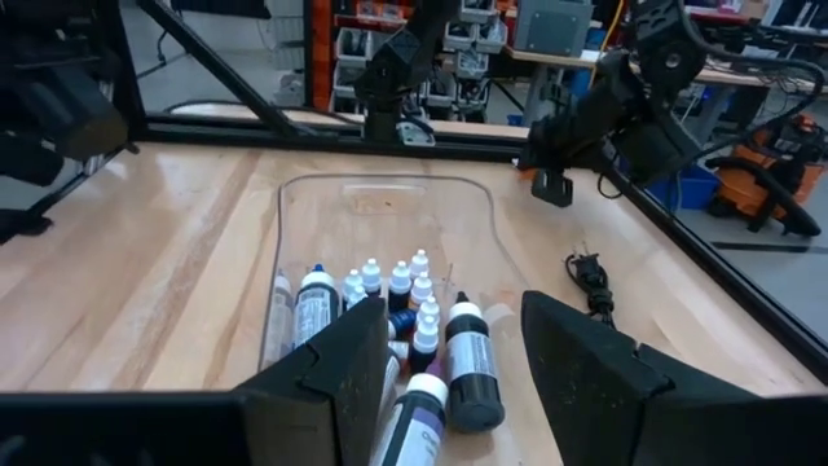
Q1. Moving forward 0.06 m along where it's aimed, does the hand stay short of the white cap at (423, 382)? Answer yes or no.
A1. yes

Q2. What is the dark food coloring bottle at (475, 407)'s position relative to the fingertips, in the tool frame? [meters]
A2. Looks like 0.03 m to the right, 0.13 m down and 0.10 m forward.

